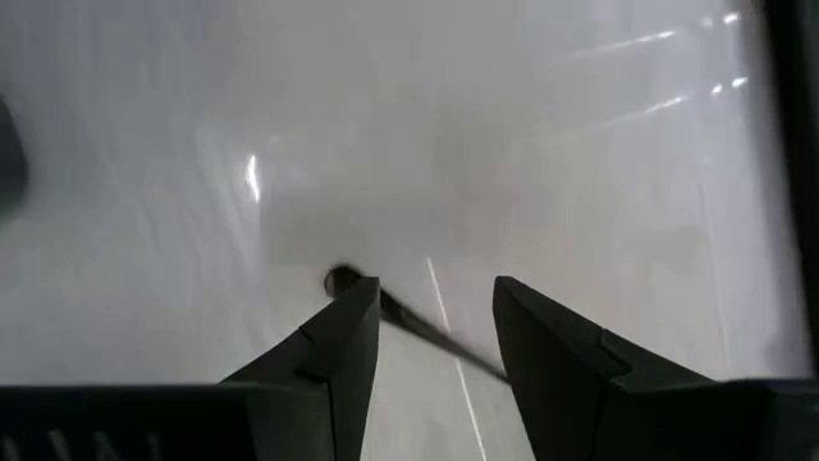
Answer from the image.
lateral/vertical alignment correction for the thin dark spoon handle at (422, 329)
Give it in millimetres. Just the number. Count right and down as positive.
(-4, 61)
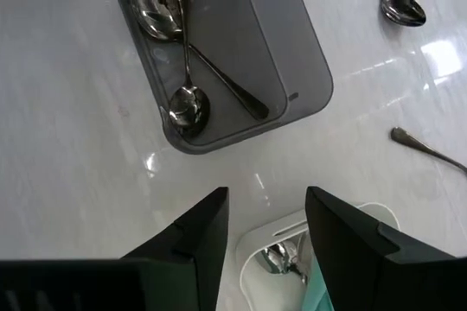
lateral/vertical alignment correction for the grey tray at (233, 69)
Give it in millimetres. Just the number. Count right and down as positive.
(-27, -36)
